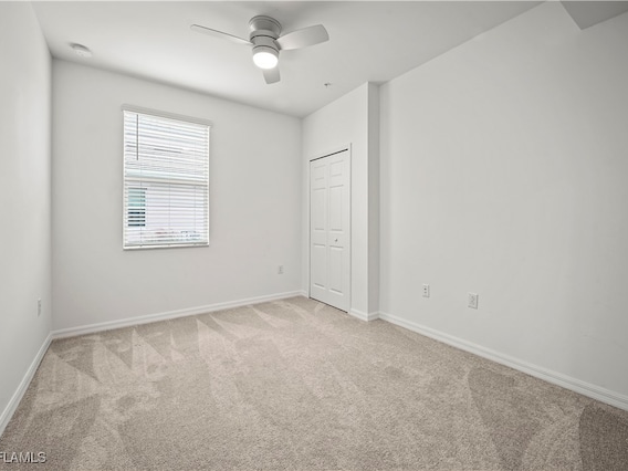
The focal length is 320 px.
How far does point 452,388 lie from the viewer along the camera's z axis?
212cm

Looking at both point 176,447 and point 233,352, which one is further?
point 233,352

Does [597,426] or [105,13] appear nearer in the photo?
[597,426]

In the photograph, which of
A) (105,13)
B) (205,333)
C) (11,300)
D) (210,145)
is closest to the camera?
(11,300)

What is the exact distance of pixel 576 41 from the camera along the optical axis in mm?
2084

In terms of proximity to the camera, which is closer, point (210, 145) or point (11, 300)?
point (11, 300)

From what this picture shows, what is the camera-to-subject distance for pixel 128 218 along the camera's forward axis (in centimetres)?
351

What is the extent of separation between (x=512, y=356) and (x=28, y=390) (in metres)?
3.39

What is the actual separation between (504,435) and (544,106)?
7.03 ft

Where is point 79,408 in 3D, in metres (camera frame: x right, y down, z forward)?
(-1.38, 1.02, 1.95)

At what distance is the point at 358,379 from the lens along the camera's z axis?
2.26 meters

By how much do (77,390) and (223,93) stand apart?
3.23m

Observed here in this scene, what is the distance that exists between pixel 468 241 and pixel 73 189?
12.2ft

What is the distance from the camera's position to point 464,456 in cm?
151

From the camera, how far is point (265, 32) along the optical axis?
2472 millimetres

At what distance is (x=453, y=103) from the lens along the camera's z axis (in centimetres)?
285

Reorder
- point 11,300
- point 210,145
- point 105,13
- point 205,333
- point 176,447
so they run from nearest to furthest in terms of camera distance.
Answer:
point 176,447 < point 11,300 < point 105,13 < point 205,333 < point 210,145

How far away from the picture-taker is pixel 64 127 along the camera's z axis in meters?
3.17

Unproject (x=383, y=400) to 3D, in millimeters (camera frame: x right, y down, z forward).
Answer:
(430, 1022, 1987)

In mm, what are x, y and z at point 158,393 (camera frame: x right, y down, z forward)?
(-1003, 1021, 2129)

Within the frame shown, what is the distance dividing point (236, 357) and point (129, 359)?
838mm

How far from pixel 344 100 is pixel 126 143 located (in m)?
2.48

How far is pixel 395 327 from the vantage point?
3336 millimetres
